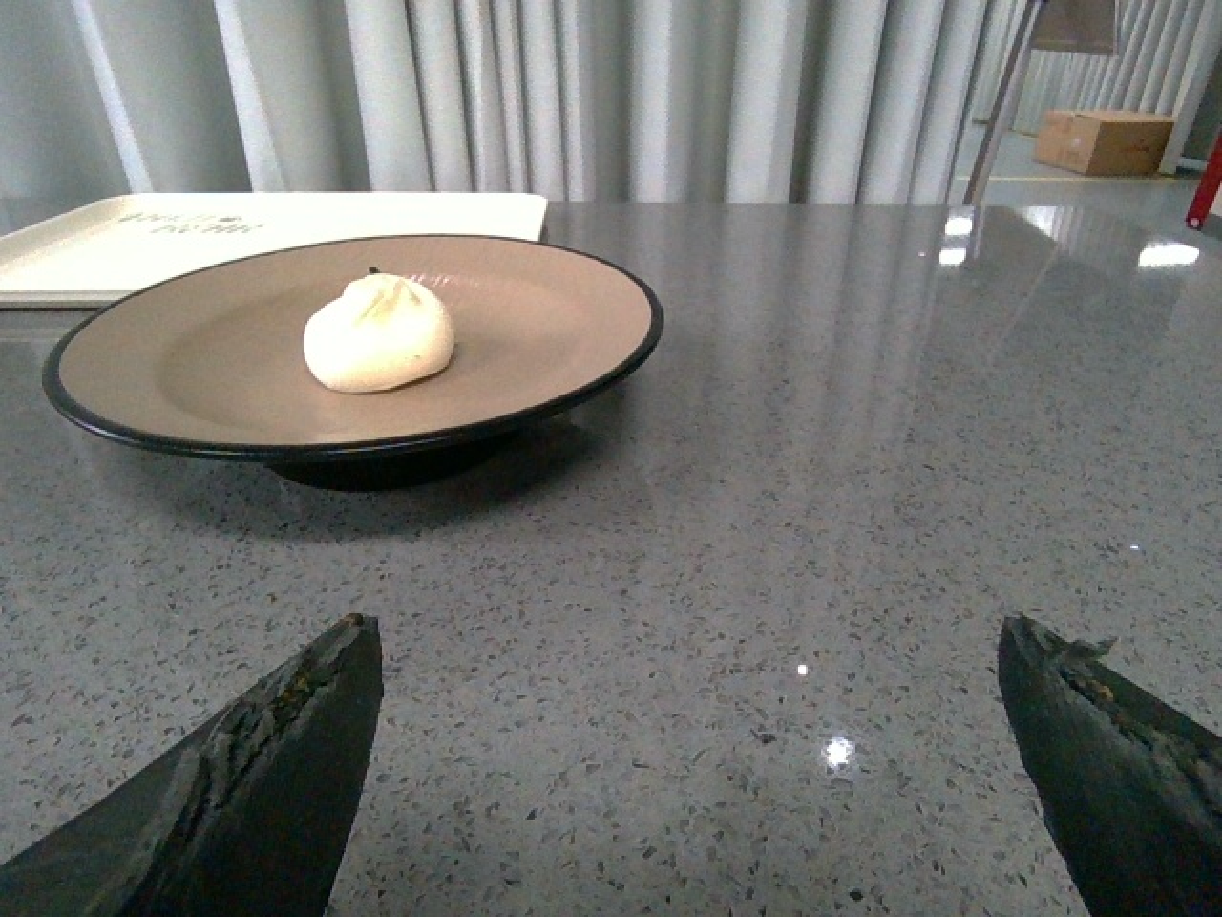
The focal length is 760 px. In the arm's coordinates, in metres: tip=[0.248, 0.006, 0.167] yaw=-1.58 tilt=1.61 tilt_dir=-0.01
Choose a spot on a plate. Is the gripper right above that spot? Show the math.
Plate: pixel (188, 367)
Where the gripper would land: below the picture
Offset right in the picture ≈ -0.178 m
Offset up in the picture ≈ 0.204 m
Picture right, in the arm's axes = (cos(yaw), sin(yaw)) = (cos(-1.58), sin(-1.58)) = (-0.009, -1.000)
Picture up, in the arm's axes = (-sin(yaw), cos(yaw)) = (1.000, -0.009)
Move = offset right · picture right + offset up · picture up = -0.178 · (-0.009, -1.000) + 0.204 · (1.000, -0.009) = (0.206, 0.176) m
Goal = tip + move = (0.248, 0.006) + (0.206, 0.176) = (0.454, 0.182) m
Distance to move = √(0.206² + 0.176²) = 0.271 m
Lined up (within 0.02 m)? 0.271 ≥ 0.02, so no
